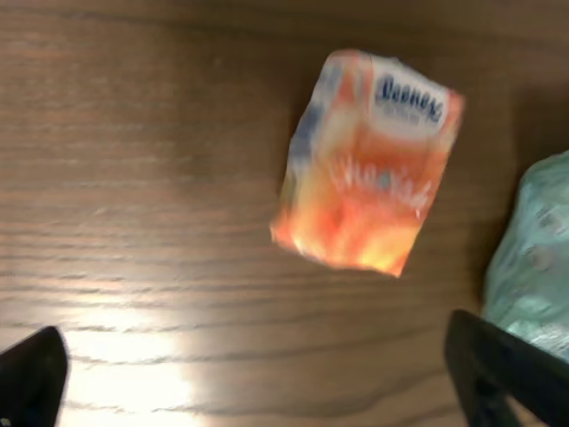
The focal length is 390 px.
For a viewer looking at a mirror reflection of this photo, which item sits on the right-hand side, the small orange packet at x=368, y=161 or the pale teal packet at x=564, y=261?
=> The small orange packet.
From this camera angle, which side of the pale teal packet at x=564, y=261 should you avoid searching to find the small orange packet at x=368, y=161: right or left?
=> Right.
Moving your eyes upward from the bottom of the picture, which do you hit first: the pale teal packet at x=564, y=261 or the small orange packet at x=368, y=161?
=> The pale teal packet.
